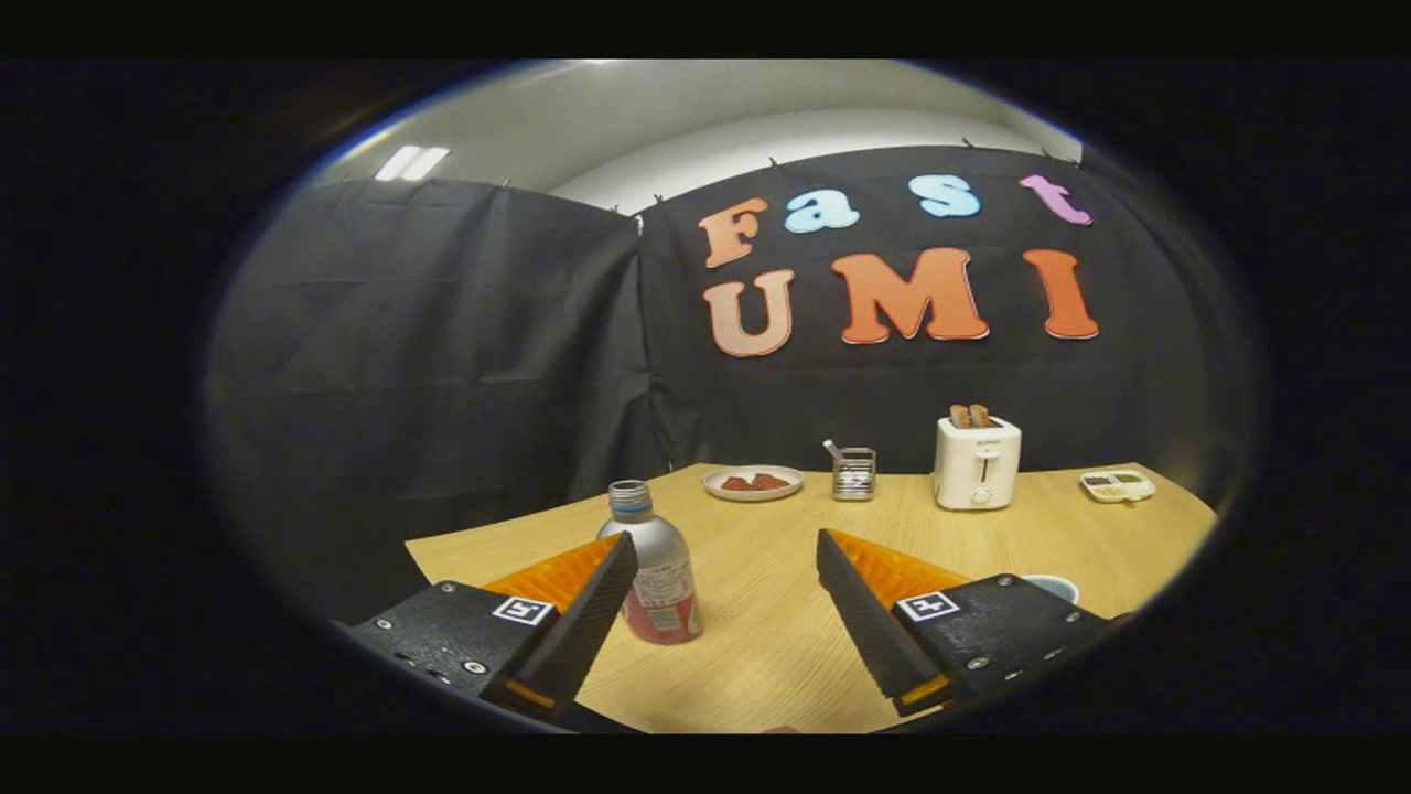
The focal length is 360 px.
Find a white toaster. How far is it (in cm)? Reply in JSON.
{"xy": [977, 450], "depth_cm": 46.4}
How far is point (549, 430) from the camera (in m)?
1.155
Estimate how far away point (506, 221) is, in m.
0.985
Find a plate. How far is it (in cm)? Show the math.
Position in the image: (766, 470)
Edges: (702, 483), (801, 483)
Size in the image = 801 - 702 = 99 px
True size ≈ 22.9 cm
Distance from the camera = focal length × true size / size in the image = 360 × 22.9 / 99 = 83.3 cm
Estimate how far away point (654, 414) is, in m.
1.424
